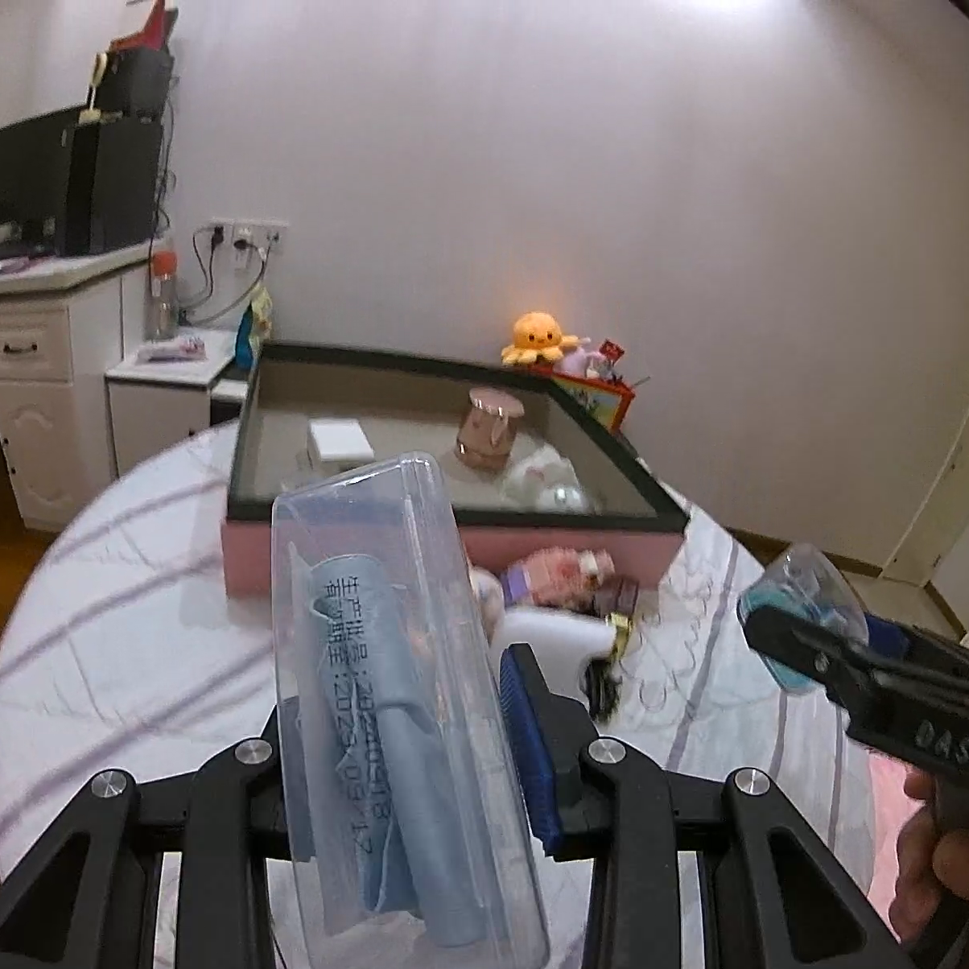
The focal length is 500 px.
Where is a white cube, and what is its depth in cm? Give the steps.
Position in the image: (336, 441)
Opposite edges: (307, 445), (370, 445)
Size in pixels = 370 - 307 = 63 px
True size: about 4.3 cm
Distance from the camera = focal length * true size / size in pixels = 500 * 4.3 / 63 = 34.1 cm
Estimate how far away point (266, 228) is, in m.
1.16
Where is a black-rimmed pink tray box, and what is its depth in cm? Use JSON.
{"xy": [406, 401], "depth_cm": 43.8}
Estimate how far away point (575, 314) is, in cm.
135.4
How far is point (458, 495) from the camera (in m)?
0.35
